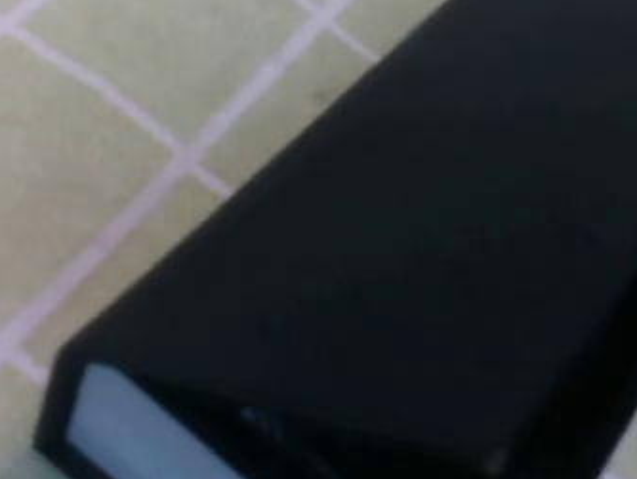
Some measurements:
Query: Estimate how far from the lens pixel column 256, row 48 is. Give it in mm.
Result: 220
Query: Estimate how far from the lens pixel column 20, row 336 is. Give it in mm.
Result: 180
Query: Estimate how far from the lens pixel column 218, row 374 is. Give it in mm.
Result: 137
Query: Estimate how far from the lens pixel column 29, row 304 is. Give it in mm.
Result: 182
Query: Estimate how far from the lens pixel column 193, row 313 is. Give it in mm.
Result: 145
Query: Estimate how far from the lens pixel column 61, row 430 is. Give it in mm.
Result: 170
